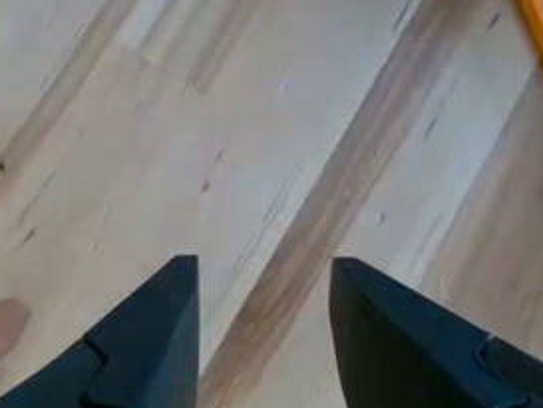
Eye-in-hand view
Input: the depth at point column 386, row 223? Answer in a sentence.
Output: The range from the camera to point column 386, row 223 is 21.4 cm.
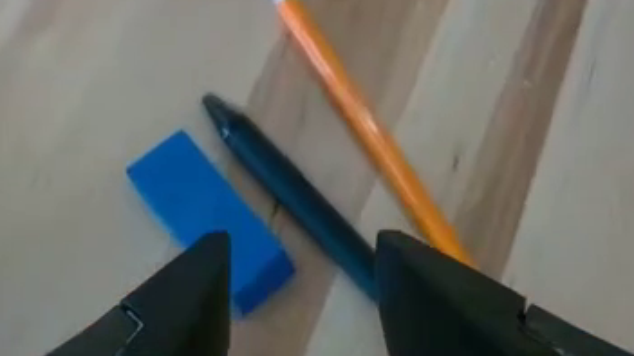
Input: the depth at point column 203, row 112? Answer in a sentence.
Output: The range from the camera to point column 203, row 112 is 16.6 cm.
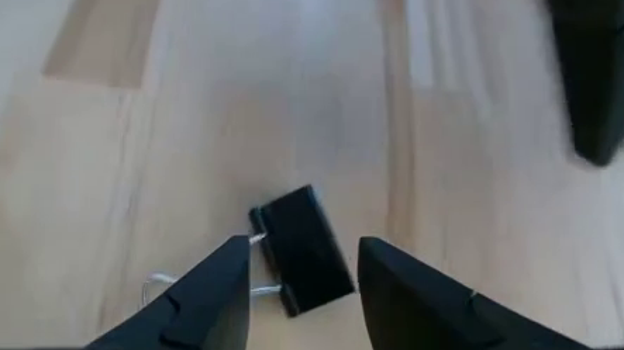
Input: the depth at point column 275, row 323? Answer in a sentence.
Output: The range from the camera to point column 275, row 323 is 12.8 cm.
